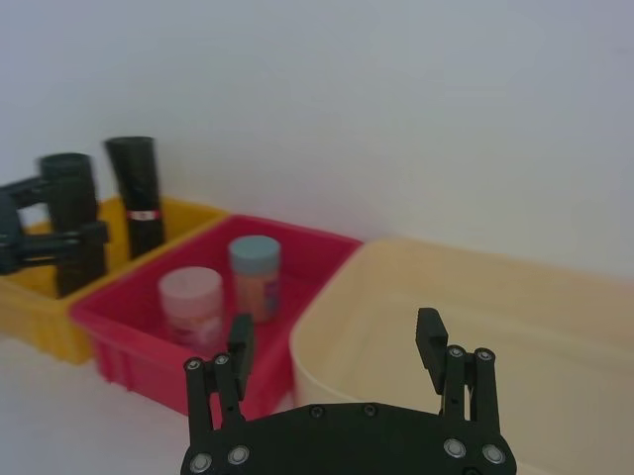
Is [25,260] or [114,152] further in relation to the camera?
[114,152]

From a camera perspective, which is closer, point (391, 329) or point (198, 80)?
point (391, 329)

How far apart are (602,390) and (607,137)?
0.723 ft

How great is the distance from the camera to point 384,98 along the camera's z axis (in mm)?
390

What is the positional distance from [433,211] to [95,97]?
470mm

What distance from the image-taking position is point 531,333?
0.399 m

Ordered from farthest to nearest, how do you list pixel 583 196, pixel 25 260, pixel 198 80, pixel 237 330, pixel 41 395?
pixel 198 80 > pixel 583 196 > pixel 41 395 > pixel 25 260 > pixel 237 330

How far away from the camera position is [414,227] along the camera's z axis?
430mm

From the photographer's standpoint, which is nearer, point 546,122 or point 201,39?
point 546,122

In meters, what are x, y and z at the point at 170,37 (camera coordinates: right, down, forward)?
(-0.173, -0.234, 0.451)

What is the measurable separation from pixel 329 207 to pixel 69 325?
0.281 metres

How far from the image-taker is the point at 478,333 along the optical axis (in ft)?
1.310

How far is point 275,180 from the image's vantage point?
0.472 meters

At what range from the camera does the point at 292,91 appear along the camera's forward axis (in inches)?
16.68

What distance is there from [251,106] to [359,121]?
13.0cm

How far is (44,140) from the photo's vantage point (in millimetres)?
594

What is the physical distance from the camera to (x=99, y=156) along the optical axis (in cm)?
56.2

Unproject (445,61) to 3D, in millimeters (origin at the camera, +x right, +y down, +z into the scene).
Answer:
(116, -162, 356)

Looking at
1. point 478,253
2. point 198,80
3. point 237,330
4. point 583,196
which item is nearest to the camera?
point 237,330

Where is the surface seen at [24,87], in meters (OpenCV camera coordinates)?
(-0.434, -0.221, 0.567)

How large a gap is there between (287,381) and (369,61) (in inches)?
12.03

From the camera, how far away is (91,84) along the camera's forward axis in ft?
1.705

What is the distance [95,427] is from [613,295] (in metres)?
0.462
